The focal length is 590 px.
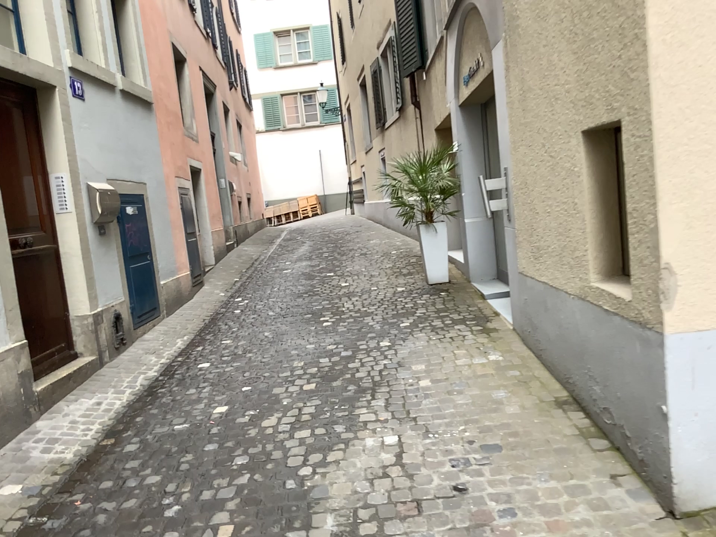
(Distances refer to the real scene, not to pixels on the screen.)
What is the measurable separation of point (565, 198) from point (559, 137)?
32 cm

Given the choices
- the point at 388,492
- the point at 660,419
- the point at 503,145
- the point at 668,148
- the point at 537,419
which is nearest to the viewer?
the point at 668,148

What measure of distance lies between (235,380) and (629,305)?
2.82 metres

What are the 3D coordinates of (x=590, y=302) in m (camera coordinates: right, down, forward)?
(1.14, 0.16, 2.85)

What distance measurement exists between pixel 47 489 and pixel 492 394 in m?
2.47

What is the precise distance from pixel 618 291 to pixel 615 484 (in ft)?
2.70

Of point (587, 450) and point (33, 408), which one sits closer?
point (587, 450)

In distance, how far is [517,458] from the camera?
9.20 feet

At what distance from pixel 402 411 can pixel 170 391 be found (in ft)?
5.79

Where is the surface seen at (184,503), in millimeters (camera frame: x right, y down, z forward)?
(-778, 1091, 2760)

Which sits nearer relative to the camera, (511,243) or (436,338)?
(511,243)

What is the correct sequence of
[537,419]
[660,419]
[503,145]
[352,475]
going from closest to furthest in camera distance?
[660,419] → [352,475] → [537,419] → [503,145]

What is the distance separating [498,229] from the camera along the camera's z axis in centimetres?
477

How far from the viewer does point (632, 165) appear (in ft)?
7.49

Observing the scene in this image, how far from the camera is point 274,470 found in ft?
9.71

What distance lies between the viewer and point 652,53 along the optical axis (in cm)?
207

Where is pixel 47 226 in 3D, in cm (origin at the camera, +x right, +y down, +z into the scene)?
(-229, -32, 446)

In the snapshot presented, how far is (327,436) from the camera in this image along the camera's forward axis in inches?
128

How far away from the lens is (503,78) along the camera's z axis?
410 cm

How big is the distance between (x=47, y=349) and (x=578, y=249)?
12.1 feet

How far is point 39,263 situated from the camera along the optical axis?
170 inches

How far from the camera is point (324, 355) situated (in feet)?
15.2

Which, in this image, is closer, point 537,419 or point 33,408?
point 537,419
